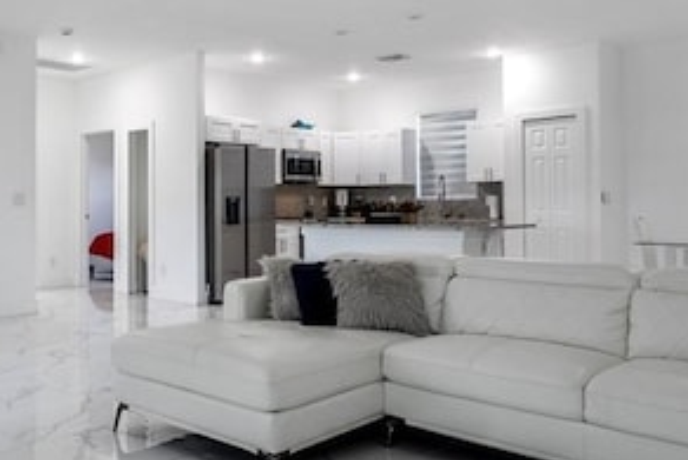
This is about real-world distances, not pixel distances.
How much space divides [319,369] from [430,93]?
715 centimetres

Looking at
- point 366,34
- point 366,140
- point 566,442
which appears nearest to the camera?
point 566,442

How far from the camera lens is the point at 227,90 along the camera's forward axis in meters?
9.04

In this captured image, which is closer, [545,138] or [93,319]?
[93,319]

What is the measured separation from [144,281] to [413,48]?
4075 mm

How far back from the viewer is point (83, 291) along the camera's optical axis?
8.56 m

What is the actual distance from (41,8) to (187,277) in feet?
10.7

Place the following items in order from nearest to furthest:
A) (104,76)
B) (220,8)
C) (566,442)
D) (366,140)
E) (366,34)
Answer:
(566,442) → (220,8) → (366,34) → (104,76) → (366,140)

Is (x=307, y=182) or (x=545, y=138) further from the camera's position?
(x=307, y=182)

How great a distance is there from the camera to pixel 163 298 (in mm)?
7924

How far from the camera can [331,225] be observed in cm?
717

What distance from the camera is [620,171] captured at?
8023mm

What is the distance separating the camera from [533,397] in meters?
3.07

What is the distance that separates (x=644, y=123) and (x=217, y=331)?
593 centimetres

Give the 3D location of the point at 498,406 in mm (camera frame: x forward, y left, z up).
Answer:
(3162, -589, -692)

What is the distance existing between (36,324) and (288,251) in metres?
3.10

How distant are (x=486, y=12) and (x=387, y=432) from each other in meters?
3.99

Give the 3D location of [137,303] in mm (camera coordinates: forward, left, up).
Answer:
(7676, 2203, -774)

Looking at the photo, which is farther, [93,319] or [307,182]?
[307,182]

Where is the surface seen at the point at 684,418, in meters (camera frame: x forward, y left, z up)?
(2.79, -1.12, -0.62)

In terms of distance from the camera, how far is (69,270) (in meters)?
9.06

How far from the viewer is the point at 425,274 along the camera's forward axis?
396 centimetres

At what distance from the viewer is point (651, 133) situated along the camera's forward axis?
26.0ft
